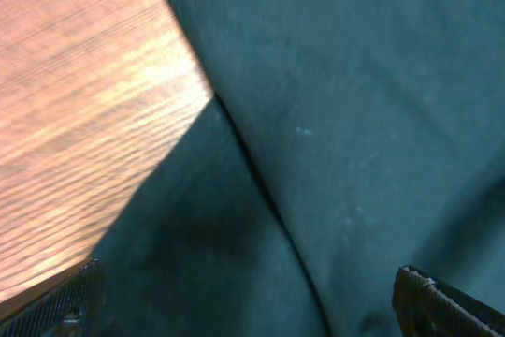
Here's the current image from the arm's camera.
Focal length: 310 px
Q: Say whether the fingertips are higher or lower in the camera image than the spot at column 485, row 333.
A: Higher.
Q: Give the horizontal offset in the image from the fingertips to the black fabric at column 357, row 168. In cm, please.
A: 5.7 cm right.
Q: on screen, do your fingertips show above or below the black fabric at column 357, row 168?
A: Below.
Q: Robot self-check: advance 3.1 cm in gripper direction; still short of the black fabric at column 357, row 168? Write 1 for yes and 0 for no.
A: 1
